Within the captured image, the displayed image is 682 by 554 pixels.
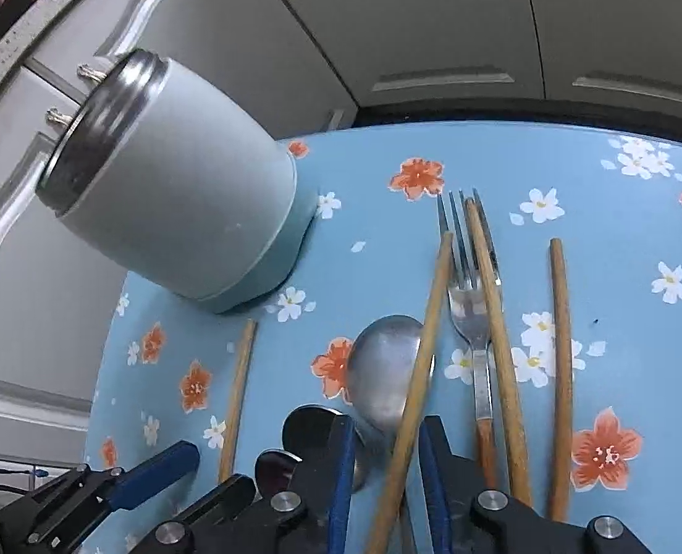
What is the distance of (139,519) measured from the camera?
0.20 meters

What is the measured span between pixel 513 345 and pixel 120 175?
0.547 feet

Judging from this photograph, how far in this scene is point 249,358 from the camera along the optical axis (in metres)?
0.20

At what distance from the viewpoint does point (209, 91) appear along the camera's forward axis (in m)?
0.15

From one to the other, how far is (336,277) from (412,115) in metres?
0.84

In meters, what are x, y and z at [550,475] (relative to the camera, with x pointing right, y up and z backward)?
(0.077, -0.071, -0.110)

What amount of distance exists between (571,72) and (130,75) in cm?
78.9

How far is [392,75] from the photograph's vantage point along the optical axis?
0.79m

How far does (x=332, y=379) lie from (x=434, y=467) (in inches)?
3.37

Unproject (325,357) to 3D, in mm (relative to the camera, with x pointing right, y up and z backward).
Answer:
(-8, -37, -176)

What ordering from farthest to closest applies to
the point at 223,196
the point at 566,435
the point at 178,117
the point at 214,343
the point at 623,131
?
the point at 623,131 > the point at 214,343 > the point at 223,196 > the point at 178,117 > the point at 566,435

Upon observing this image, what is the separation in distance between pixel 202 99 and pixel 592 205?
17.6 cm

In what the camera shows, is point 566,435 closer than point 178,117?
Yes

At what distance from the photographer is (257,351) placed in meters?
0.20

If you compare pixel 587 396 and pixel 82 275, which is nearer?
pixel 587 396

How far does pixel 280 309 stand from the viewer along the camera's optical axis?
200 mm

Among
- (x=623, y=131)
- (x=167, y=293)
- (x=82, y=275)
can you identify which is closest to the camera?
(x=167, y=293)

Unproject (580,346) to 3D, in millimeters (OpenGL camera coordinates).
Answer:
(92, -24, -124)

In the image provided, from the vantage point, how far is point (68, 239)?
0.39m

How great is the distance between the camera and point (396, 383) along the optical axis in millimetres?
146

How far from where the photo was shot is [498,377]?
0.403 ft

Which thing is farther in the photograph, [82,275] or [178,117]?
[82,275]

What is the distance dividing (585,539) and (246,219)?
0.17 metres
